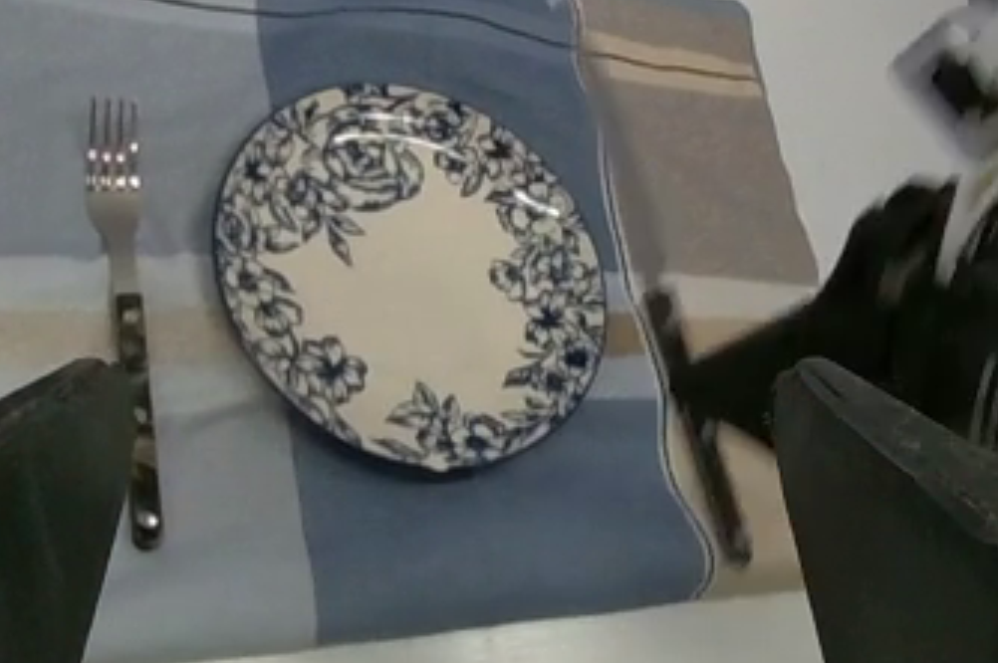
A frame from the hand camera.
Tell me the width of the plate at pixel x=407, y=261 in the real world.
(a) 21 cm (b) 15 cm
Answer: a
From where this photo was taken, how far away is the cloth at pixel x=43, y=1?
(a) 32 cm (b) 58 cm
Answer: b
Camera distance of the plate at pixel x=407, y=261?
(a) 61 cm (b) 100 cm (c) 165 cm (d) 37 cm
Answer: a
